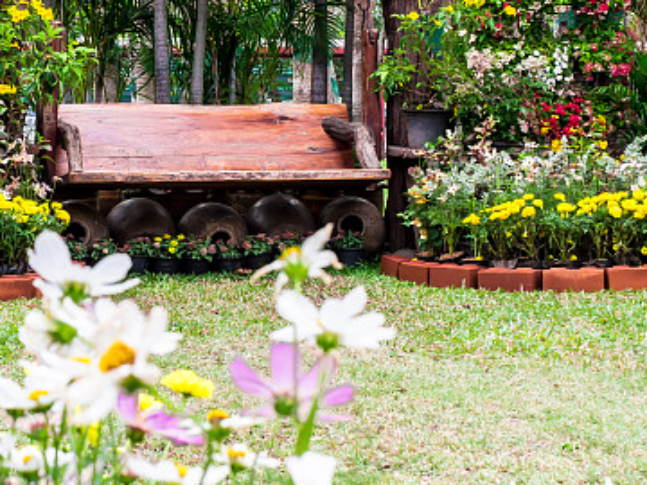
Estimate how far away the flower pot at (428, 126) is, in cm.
739.1
